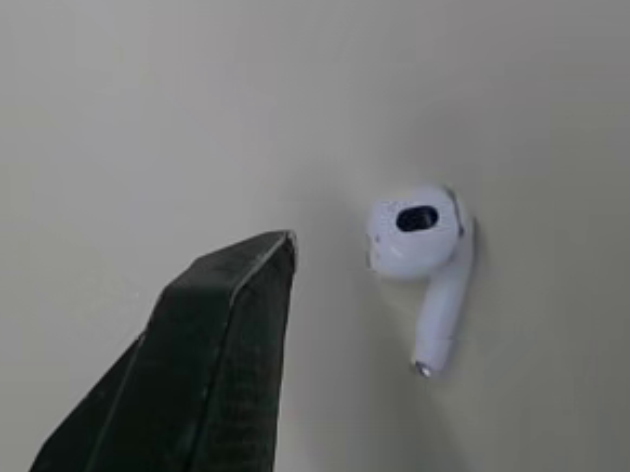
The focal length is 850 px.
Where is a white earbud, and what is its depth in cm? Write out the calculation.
Position in the image: (418, 230)
Endpoints: (420, 189), (420, 373)
Size in the image = 373 - 189 = 184 px
Actual size ≈ 2.8 cm
Depth = focal length * actual size / size in the image = 850 * 2.8 / 184 = 12.9 cm
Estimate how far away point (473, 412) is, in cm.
12.9
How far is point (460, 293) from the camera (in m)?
0.129
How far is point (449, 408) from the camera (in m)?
0.129
